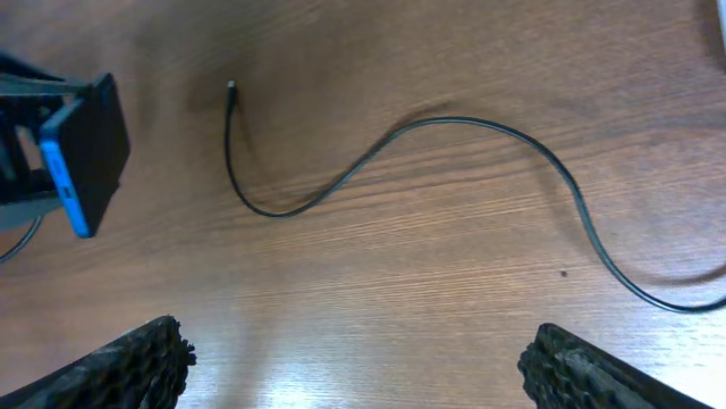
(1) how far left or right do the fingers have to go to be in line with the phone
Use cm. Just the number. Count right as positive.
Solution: -18.3
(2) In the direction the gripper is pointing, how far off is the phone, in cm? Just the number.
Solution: 16.2
